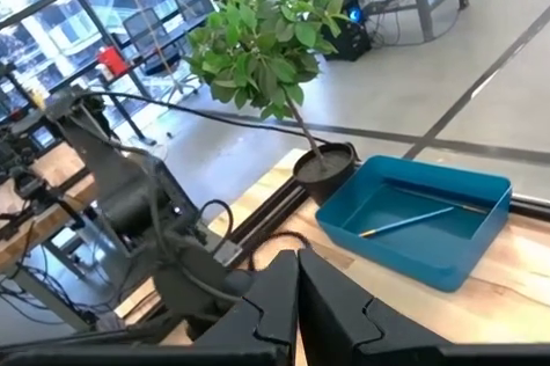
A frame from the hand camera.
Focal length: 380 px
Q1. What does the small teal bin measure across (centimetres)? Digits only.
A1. 26

